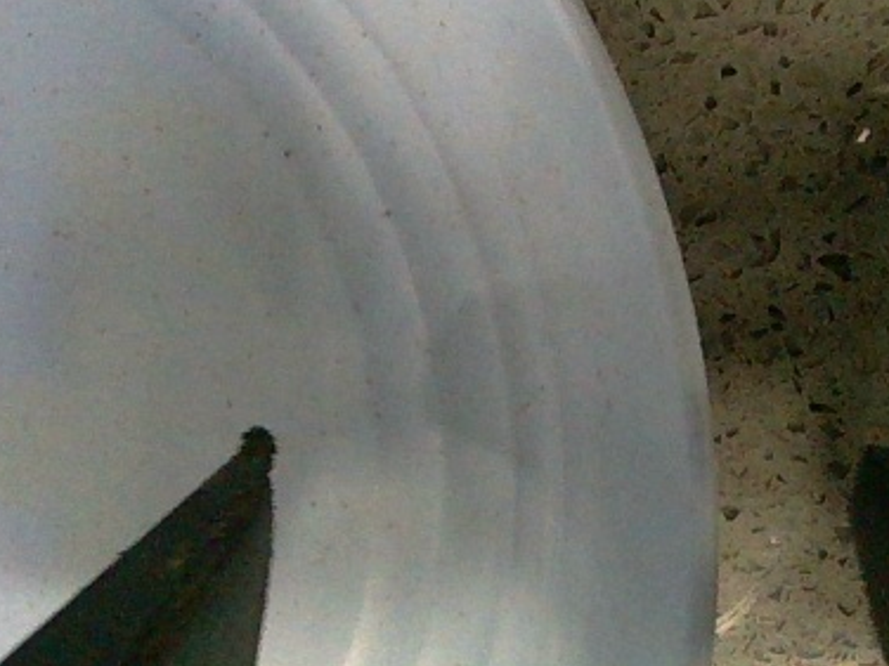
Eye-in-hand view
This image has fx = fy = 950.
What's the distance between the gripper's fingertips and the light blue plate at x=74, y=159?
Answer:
Looks like 2.8 in.
